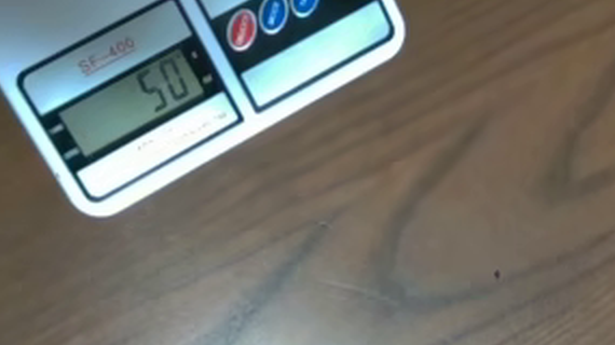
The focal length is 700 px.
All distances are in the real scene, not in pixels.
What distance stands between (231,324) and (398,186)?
0.307 feet

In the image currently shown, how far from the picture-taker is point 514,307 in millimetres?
319

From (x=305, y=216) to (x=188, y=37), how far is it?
8.8 cm

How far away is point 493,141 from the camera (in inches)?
12.54

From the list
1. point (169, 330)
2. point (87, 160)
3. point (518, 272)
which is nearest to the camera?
point (87, 160)

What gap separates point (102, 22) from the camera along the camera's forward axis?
10.38 inches

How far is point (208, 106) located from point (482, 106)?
0.409 ft

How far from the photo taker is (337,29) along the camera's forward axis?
0.287 meters

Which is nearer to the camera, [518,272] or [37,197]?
[37,197]

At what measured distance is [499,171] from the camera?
12.55 inches

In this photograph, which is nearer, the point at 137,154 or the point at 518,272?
the point at 137,154

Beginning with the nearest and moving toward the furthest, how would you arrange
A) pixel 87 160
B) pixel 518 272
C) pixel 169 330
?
pixel 87 160
pixel 169 330
pixel 518 272

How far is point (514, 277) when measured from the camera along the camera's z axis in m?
0.319

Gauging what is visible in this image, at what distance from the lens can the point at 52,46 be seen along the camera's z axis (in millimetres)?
260

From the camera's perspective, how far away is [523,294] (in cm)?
32.0

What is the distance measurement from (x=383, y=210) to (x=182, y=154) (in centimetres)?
9.1

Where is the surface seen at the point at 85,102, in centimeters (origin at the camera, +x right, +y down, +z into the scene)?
(-8.4, -2.6, 26.4)

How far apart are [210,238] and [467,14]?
151 mm

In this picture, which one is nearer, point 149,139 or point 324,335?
point 149,139

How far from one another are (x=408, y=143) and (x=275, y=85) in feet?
0.222

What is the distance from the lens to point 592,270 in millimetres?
327

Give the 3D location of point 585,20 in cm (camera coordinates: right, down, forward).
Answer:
(12.9, -7.0, 32.9)

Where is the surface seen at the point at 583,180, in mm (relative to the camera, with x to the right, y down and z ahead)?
(129, 4, 327)
